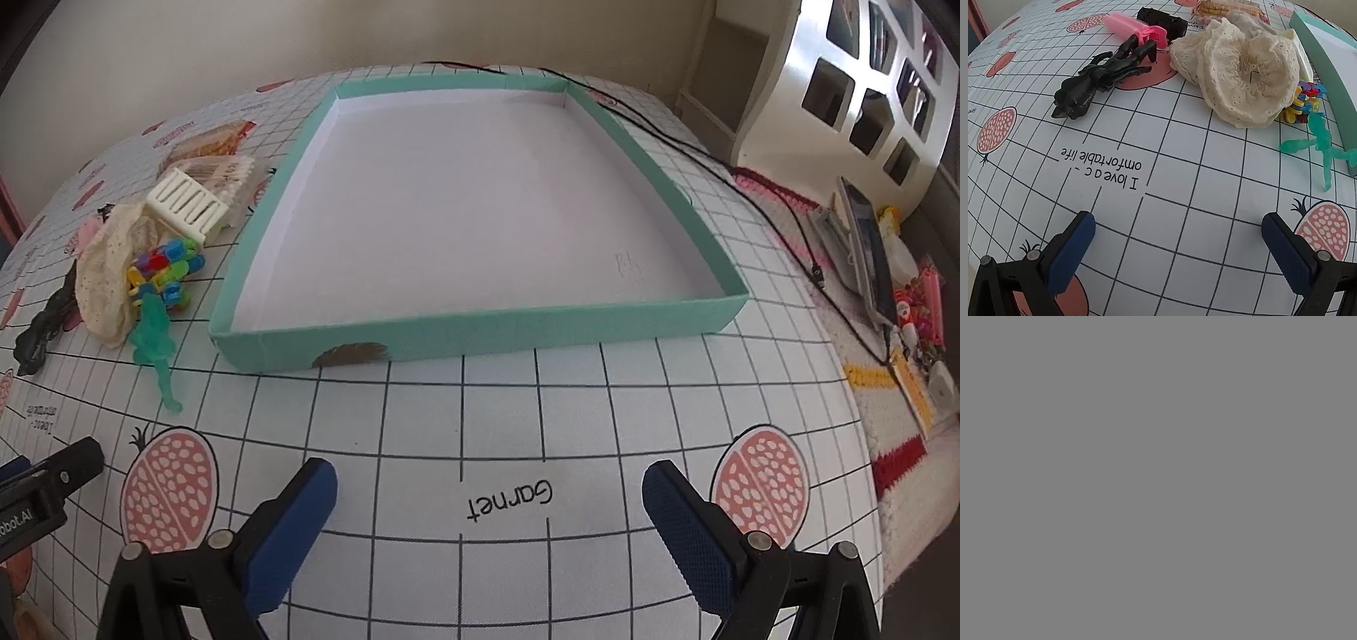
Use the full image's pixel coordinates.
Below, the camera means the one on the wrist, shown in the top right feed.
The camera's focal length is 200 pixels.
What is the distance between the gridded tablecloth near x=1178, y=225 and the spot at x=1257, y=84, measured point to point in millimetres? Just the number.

115

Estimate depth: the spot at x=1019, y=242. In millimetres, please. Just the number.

114

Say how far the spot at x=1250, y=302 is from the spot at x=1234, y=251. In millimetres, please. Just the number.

39

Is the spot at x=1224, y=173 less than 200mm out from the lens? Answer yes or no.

Yes

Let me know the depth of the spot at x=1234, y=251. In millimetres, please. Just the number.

107

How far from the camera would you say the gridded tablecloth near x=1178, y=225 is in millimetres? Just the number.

117

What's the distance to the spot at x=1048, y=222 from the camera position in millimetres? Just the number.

121

